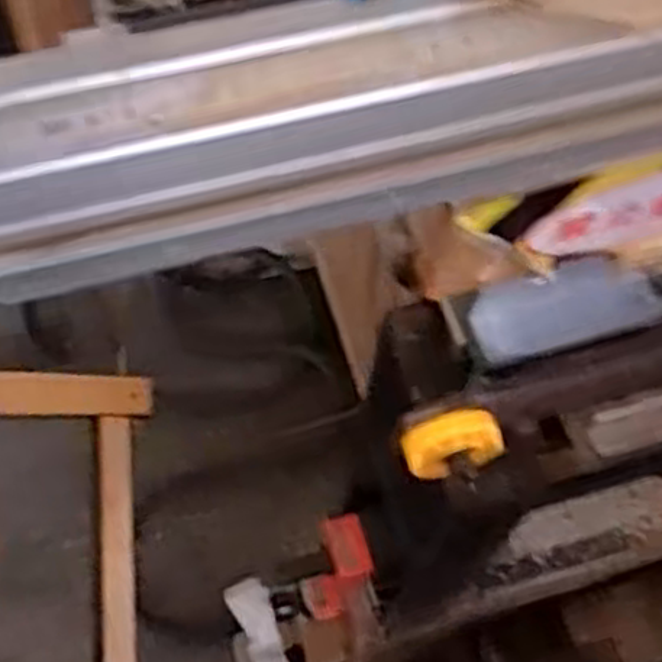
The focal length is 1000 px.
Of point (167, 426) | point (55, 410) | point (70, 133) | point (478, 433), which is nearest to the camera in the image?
point (70, 133)

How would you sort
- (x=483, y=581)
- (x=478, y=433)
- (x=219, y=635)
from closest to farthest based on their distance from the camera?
1. (x=478, y=433)
2. (x=483, y=581)
3. (x=219, y=635)

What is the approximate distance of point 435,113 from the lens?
1.002ft

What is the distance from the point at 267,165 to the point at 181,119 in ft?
0.126

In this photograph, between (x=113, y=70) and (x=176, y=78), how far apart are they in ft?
0.056

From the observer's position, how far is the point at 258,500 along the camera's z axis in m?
1.537

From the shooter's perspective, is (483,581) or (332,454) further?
(332,454)

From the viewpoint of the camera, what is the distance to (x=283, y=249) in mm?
1684

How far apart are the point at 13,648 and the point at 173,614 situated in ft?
0.781

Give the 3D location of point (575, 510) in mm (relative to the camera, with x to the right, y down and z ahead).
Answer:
(233, 170, 982)

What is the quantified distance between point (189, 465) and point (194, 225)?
1.315 meters

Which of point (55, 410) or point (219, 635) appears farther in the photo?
point (219, 635)

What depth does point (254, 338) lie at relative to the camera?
1671mm

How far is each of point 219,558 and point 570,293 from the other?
106.9 cm

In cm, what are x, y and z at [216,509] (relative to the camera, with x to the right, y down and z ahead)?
(-17.4, 26.9, 155.1)

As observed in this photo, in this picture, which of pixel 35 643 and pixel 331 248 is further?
pixel 331 248

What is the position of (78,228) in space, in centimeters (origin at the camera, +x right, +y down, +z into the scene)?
(-8.0, -3.2, 31.4)

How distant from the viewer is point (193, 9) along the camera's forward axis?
28.0 centimetres

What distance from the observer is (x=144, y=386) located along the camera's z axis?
0.735 meters

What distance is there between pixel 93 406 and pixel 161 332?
1001 millimetres

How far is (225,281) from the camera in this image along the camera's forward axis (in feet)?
5.553

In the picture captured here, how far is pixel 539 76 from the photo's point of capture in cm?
30.3

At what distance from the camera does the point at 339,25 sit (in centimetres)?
28.1
